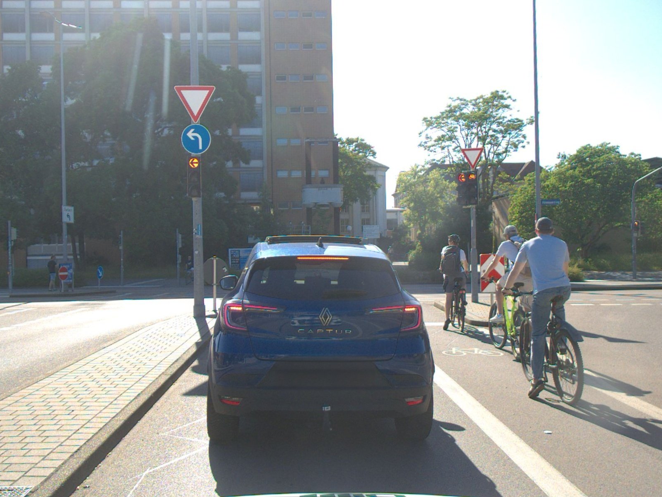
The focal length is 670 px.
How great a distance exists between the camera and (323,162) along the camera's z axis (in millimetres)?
79783

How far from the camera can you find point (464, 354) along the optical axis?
9.73 metres

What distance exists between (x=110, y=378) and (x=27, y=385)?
3.00ft

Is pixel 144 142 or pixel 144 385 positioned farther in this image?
pixel 144 142

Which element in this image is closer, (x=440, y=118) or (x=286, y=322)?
(x=286, y=322)

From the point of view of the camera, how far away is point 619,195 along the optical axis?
41.8 m

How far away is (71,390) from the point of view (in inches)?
260

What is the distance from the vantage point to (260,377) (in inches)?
188

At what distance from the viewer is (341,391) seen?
475 cm

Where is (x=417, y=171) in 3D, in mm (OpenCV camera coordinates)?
(10242, -8695, 79544)

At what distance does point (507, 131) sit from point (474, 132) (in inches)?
222

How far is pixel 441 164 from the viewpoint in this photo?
69402 mm

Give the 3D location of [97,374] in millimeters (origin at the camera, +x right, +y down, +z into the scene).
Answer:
(-2600, 1336, 7401)

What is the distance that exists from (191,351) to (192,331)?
203 centimetres

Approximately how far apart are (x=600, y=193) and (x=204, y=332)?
3664cm

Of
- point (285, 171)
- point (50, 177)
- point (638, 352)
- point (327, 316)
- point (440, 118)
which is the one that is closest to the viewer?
point (327, 316)

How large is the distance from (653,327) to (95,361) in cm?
1019

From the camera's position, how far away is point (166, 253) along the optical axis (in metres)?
63.8

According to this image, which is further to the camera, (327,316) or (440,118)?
(440,118)

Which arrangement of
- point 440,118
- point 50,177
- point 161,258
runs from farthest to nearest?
1. point 440,118
2. point 161,258
3. point 50,177

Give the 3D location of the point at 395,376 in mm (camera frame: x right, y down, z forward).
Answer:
(474, 893, 4927)

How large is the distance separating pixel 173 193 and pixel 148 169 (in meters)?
2.94

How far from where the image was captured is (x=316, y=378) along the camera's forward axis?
4947 mm
